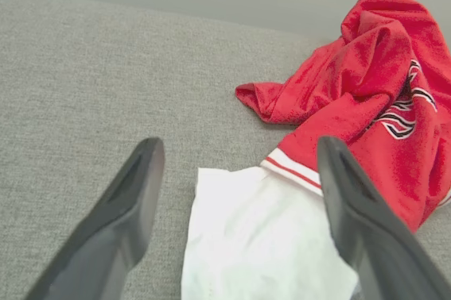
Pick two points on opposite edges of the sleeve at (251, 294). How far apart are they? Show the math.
Physical size ≈ 7.2 cm
Edge pixels: (181, 292), (350, 299)
Apparent size = √((350 - 181)² + (299 - 292)²) = 169 px
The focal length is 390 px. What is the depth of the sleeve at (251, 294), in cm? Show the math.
Distance from the camera = focal length · physical size / apparent size = 390 · 7.2 / 169 = 16.6 cm
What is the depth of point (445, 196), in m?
0.231
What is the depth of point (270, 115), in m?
0.270
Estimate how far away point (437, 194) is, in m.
0.221
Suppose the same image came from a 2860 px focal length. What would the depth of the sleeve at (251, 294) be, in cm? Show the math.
Distance from the camera = focal length · physical size / apparent size = 2860 · 7.2 / 169 = 121.8 cm
